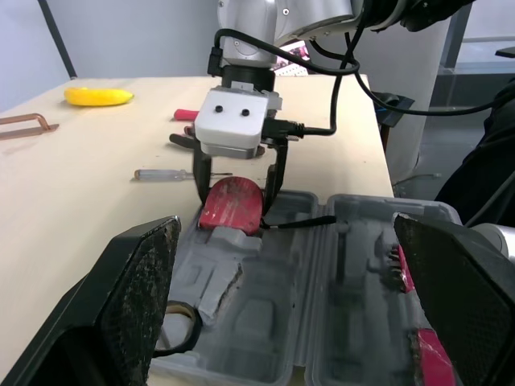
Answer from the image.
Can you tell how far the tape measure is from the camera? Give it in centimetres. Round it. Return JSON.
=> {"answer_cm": 32}
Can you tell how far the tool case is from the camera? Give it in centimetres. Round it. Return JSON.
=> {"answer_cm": 26}
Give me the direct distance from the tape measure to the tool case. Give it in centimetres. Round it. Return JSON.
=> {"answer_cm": 11}
